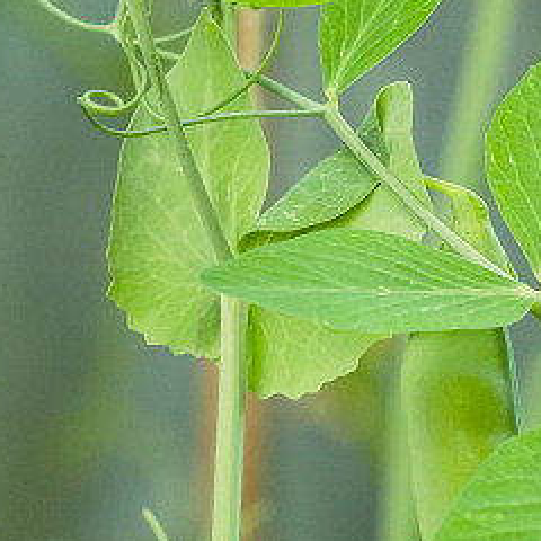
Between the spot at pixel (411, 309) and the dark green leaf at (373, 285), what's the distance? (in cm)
0.7 cm
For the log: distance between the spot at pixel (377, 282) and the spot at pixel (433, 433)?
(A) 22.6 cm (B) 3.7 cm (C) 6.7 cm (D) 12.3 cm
(B)
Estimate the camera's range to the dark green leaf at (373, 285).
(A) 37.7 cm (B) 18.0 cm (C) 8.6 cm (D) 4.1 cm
(A)
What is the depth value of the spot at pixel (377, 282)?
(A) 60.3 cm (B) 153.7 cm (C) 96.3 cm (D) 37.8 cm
(D)
